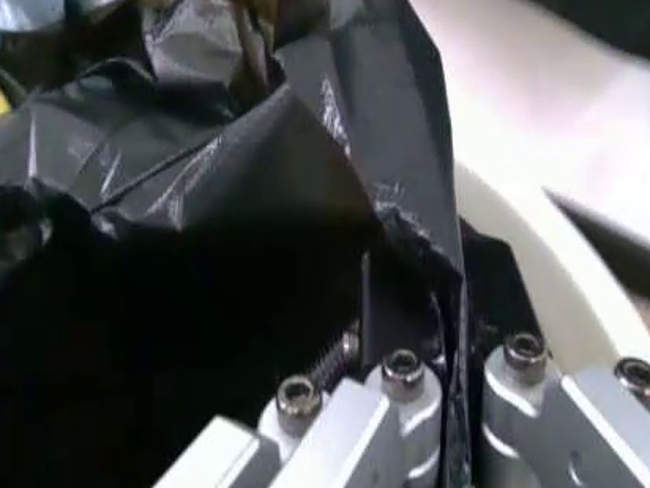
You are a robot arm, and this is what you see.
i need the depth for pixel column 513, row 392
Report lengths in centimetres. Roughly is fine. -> 9 cm
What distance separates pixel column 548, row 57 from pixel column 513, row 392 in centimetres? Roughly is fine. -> 38 cm
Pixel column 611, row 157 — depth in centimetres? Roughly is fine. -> 43 cm
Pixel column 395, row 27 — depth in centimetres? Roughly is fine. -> 13 cm
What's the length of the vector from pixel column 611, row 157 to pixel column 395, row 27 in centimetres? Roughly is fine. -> 38 cm
